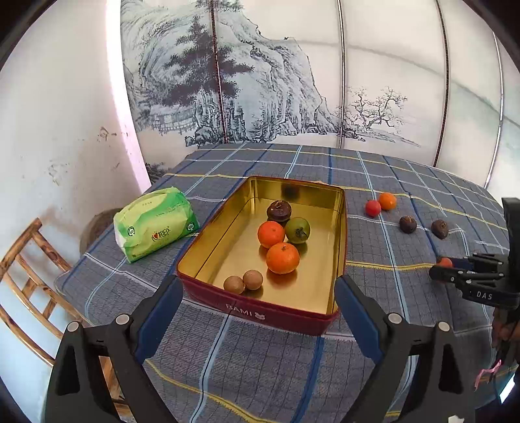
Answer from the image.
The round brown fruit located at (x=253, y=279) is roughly two centimetres across.
